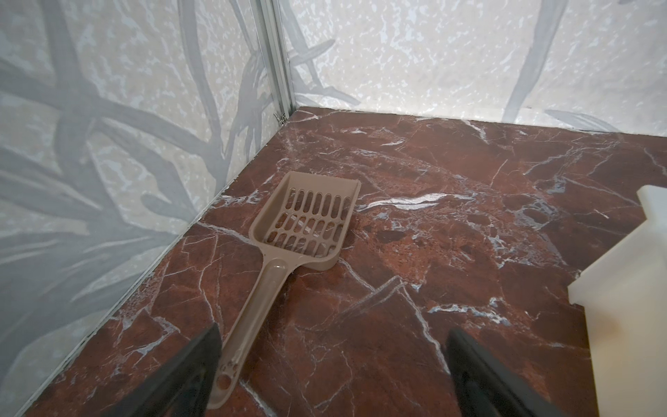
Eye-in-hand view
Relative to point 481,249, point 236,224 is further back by 0.043 metres.
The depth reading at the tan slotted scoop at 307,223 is 0.242 metres.
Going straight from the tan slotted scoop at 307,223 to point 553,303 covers 0.209 metres.
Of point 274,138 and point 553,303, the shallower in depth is point 553,303.
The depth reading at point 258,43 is 0.385 metres.
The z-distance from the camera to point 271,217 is 0.241 metres.
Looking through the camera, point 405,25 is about 0.341 metres away.
